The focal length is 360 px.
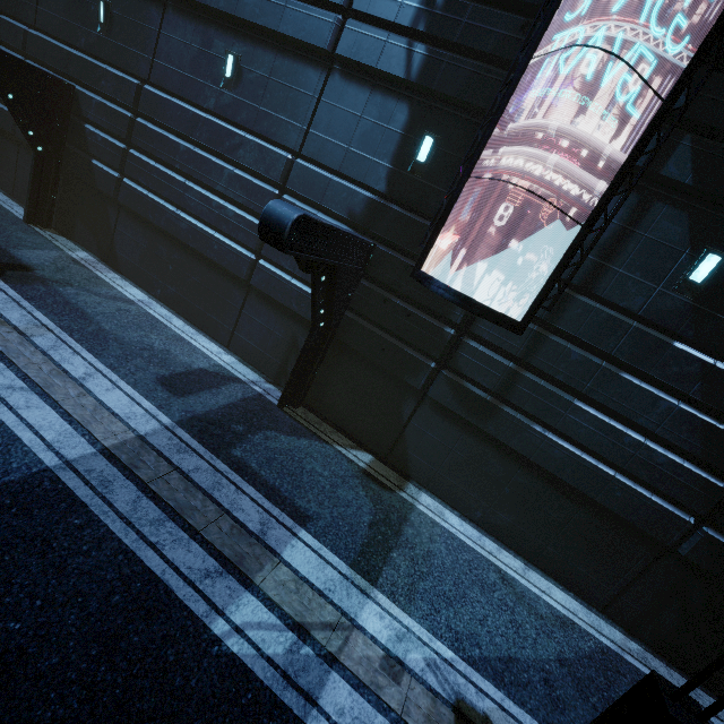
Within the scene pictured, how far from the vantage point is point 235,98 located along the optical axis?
10.0 m

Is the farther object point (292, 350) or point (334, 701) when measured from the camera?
point (292, 350)

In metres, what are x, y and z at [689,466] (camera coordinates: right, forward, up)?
(6.47, 7.15, -2.07)

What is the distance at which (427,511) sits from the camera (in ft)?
28.9

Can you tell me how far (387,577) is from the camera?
657 cm

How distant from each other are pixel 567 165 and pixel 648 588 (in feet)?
30.2

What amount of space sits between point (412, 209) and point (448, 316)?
2.79 meters

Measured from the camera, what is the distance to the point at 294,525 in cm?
665

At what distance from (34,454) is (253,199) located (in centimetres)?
769

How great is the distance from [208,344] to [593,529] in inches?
445

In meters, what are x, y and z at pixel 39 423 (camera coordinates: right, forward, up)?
(-5.45, 6.11, -1.04)

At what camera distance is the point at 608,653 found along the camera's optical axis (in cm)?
739

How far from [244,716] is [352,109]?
37.0 ft

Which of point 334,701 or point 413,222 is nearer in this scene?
point 334,701

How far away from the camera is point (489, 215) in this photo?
8031 millimetres

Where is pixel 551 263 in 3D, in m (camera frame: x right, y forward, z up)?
(4.03, 7.71, 2.11)

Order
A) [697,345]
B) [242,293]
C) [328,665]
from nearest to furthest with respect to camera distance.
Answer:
[328,665], [697,345], [242,293]

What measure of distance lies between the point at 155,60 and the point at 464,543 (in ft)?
52.5

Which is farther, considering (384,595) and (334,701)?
(384,595)

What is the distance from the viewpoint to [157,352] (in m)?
9.59

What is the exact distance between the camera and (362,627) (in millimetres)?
5578

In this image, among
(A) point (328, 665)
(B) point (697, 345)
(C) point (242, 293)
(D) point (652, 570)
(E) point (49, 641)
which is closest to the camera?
(E) point (49, 641)

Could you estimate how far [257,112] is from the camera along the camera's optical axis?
9.84 metres
